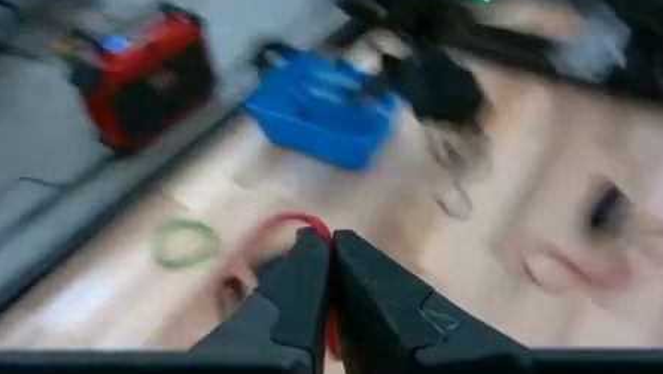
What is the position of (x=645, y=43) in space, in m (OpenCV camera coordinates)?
(0.333, -0.153, 0.538)

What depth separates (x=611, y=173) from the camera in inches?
19.88

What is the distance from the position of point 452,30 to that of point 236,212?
0.271m

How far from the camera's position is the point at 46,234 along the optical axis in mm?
1551

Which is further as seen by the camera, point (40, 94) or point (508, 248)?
point (40, 94)

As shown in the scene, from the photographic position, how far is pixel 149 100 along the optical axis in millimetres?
1703

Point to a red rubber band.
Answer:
(316,225)

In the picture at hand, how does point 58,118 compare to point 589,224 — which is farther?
point 58,118

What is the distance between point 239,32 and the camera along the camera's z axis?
7.864 ft

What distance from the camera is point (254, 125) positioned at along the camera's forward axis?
1.903ft

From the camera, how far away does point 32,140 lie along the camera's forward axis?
1.896 metres

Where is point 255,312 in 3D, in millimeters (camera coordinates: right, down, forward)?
(-11, 18, 68)

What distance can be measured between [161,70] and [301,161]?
134.8cm

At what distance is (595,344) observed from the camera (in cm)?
38.8

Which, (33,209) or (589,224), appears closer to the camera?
(589,224)

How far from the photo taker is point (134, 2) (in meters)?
2.711

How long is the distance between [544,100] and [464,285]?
0.919 feet

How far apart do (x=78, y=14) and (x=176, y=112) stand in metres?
1.402
